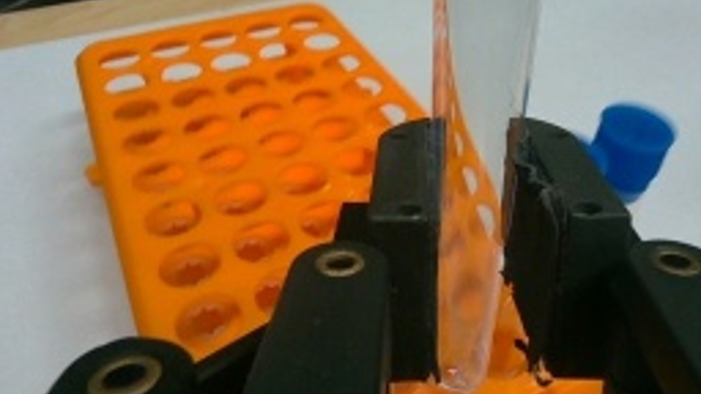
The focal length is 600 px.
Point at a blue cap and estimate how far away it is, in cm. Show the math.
Pixel: (636, 129)
Endpoints: (597, 135), (658, 165)
Size in pixels = sqrt((658 - 597)^2 + (165 - 135)^2) = 68 px
Actual size: about 1.4 cm
Distance from the camera = focal length * actual size / size in pixels = 600 * 1.4 / 68 = 12.4 cm
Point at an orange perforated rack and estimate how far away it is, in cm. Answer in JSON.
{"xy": [245, 102], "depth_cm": 24.9}
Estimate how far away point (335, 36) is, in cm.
29.8
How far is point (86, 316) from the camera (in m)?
0.221
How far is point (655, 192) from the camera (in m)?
0.290
